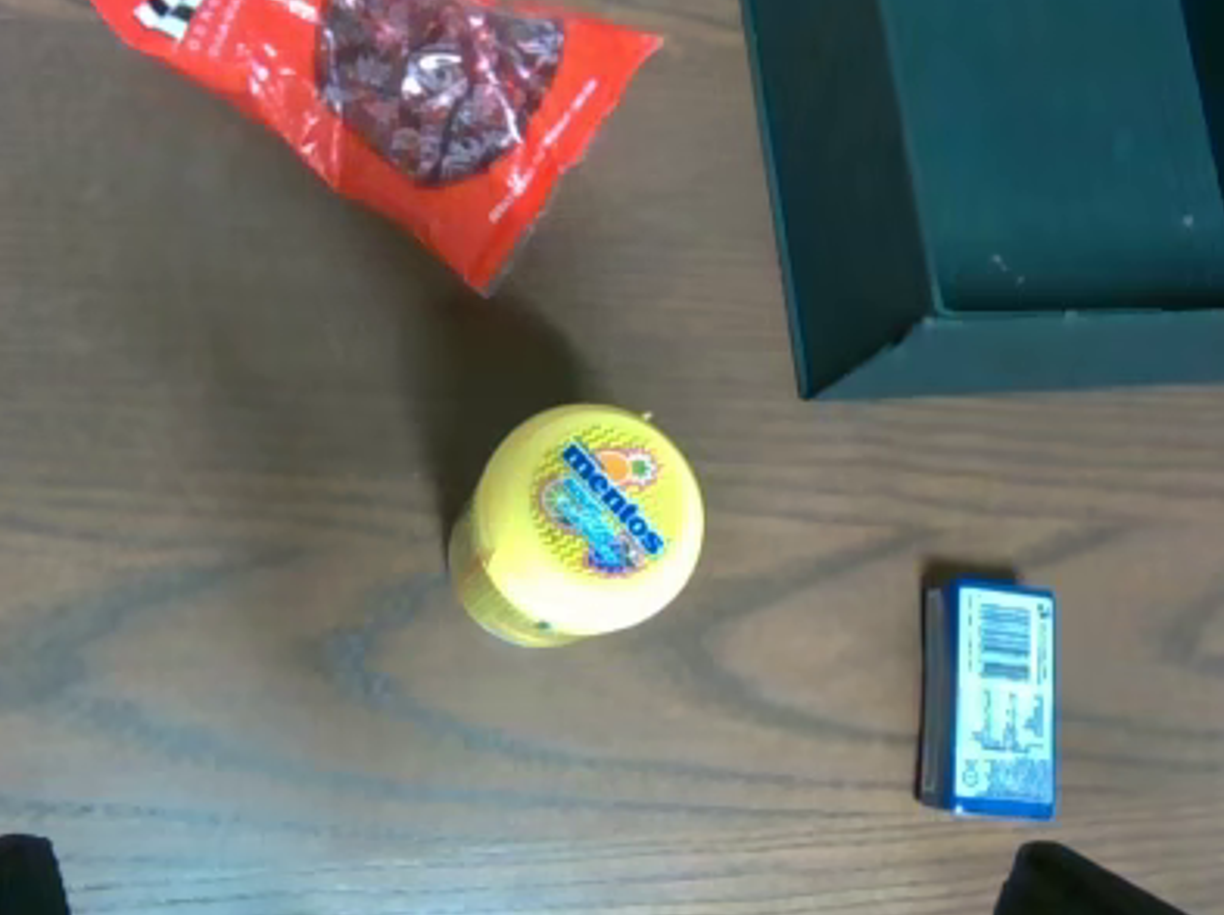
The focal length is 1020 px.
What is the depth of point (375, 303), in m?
0.337
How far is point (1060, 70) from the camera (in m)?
0.401
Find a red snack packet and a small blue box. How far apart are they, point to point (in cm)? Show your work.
Red snack packet: pixel (440, 94), depth ≈ 32.0 cm
Small blue box: pixel (988, 617), depth ≈ 33.3 cm
Offset in the image plane ≈ 24.5 cm
Depth offset = 33.3 - 32.0 = 1.3 cm
Straight-line distance = √(offset in the image plane² + depth offset²) = √(24.5² + 1.3²) = 24.5 cm
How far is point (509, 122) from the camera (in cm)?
32.2
